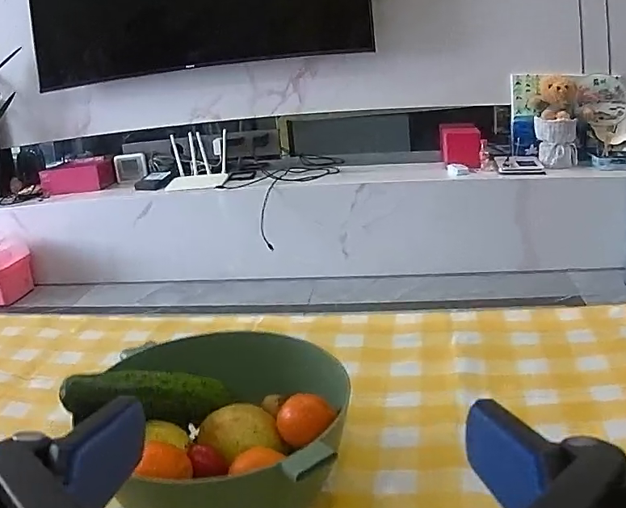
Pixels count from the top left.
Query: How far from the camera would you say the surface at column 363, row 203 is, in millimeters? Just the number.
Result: 1819
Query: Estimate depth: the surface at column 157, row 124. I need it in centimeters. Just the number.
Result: 209.1
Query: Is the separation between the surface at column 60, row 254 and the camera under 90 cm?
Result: no
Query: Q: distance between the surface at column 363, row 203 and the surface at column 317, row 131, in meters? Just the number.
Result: 0.392
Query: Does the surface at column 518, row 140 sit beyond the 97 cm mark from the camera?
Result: yes
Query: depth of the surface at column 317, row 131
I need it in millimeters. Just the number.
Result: 2067
